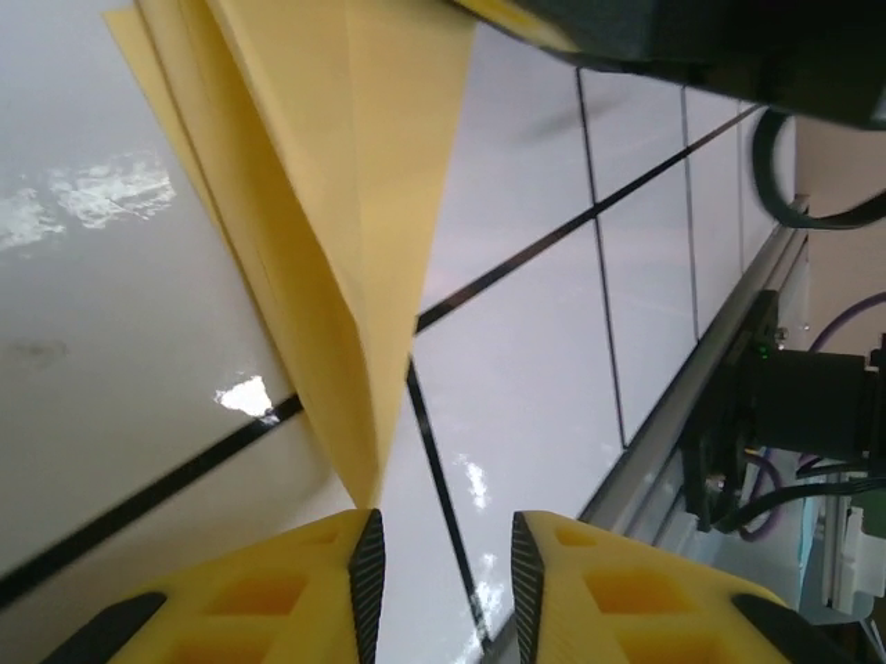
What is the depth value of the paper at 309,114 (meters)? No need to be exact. 0.10 meters
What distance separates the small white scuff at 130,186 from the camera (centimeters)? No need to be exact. 8 centimeters
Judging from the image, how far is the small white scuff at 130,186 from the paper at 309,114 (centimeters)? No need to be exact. 3 centimeters
